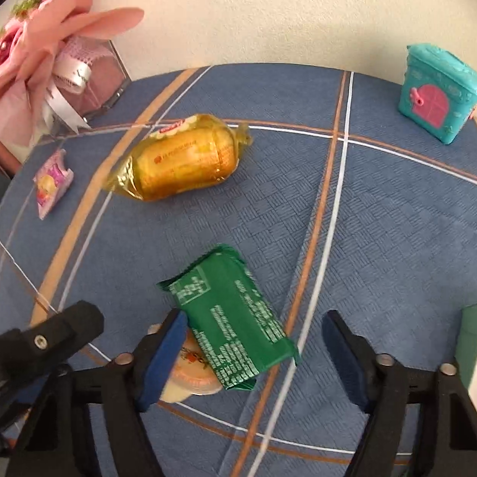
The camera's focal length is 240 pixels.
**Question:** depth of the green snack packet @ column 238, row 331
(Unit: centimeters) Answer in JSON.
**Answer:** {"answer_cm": 10.8}

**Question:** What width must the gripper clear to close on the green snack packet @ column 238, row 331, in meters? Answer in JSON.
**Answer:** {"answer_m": 0.040}

